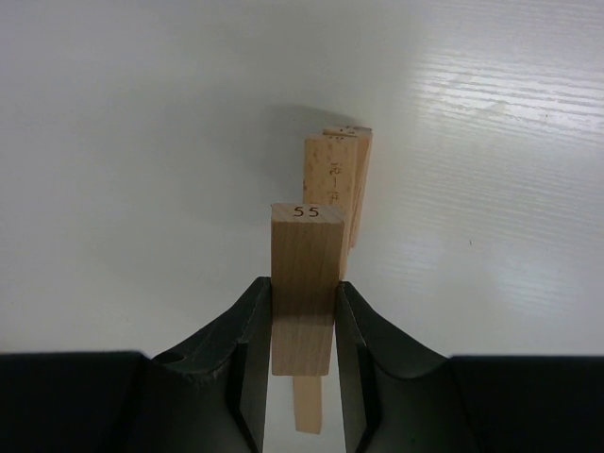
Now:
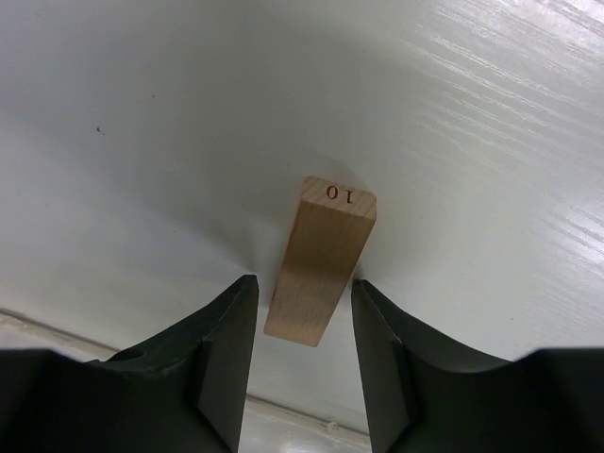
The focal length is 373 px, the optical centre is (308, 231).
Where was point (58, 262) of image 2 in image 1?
hidden
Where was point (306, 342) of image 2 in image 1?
[314, 431]
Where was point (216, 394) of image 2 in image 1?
on the gripper
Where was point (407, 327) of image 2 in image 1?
on the gripper
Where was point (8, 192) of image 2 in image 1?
hidden
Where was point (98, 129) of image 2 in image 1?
hidden
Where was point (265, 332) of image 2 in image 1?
[297, 428]
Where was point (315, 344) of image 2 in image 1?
[319, 432]
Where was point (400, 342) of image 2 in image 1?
on the gripper
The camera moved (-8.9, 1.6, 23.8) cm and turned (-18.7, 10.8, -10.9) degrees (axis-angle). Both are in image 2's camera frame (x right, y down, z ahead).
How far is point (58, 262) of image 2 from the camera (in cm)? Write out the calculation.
Same point in image 1: hidden, so can't triangulate
Depth ≈ 16.7 cm
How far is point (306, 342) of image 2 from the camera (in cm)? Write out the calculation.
Same point in image 1: (314, 431)
Lens distortion: small
Without the rotation = (314, 431) rotated by (18.7, -10.8, 10.9) degrees = (222, 288)
Disparity in x = 222 - 306 = -84 px
Pixels from centre = 222 - 308 = -86 px
Depth = (focal length * move right - pixels from centre * move ahead) / disparity = (373 * (-8.9) - (-86) * 23.8) / (-84) = (-3319.7 - (-2046.8)) / (-84) = -1272.9 / (-84) = 15.2 cm
